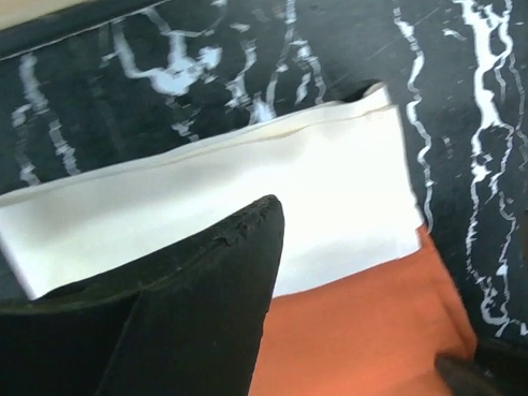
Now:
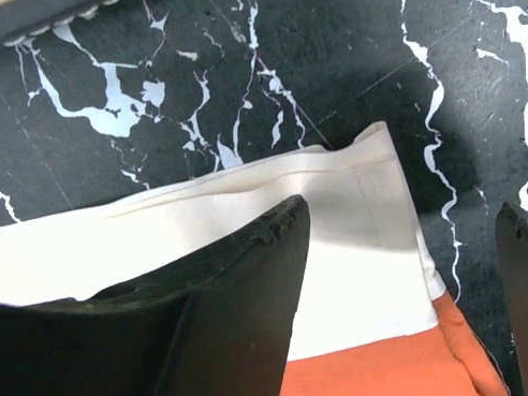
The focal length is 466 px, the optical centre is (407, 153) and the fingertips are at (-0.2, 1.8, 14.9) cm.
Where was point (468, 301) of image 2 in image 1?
[437, 232]
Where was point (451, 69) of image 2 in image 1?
[427, 43]
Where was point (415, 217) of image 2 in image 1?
[404, 161]
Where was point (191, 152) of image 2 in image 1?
[232, 109]
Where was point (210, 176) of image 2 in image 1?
[245, 129]
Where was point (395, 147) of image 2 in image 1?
[391, 101]
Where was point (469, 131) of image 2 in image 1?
[439, 91]
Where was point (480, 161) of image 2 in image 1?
[446, 115]
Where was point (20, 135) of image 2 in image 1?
[91, 93]
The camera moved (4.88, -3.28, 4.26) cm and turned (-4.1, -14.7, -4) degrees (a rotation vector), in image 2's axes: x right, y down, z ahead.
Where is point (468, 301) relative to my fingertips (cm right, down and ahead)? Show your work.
Same point in image 1: (437, 232)
Lens distortion: small
Without the rotation = (437, 232) rotated by (4.1, 14.7, 4) degrees = (556, 207)
Disparity in y = 207 - 301 = -94 px
Pixels from centre = 207 - 153 = 54 px
Depth = (focal length · move down - pixels from centre · move ahead) / disparity = (466 · (-3.28) - 54 · 4.26) / (-94) = (-1528.48 - 230.04) / (-94) = -1758.52 / (-94) = 18.7 cm
Right of the camera = (x - centre x) · depth / focal length = (468 - 407) · 18.7 / 466 = 2.4 cm
Down from the camera = (y - centre y) · depth / focal length = (301 - 153) · 18.7 / 466 = 5.9 cm
Offset = (right, down, depth) - fingertips = (2.4, 5.9, 18.7) - (-0.2, 1.8, 14.9) = (2.6, 4.1, 3.8) cm
Between the fingers? no
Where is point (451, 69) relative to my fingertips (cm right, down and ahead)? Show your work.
Same point in image 1: (427, 43)
Lens distortion: small
Without the rotation = (427, 43) rotated by (4.1, 14.7, 4) degrees = (562, 7)
Disparity in x = 562 - 451 = 111 px
Pixels from centre = 562 - 407 = 155 px
Depth = (focal length · move right - pixels from centre · move ahead) / disparity = (466 · 4.88 - 155 · 4.26) / 111 = (2274.08 - 660.3) / 111 = 1613.78 / 111 = 14.5 cm
Right of the camera = (x - centre x) · depth / focal length = (451 - 407) · 14.5 / 466 = 1.4 cm
Down from the camera = (y - centre y) · depth / focal length = (69 - 153) · 14.5 / 466 = -2.6 cm
Offset = (right, down, depth) - fingertips = (1.4, -2.6, 14.5) - (-0.2, 1.8, 14.9) = (1.6, -4.4, -0.4) cm
Between the fingers? no
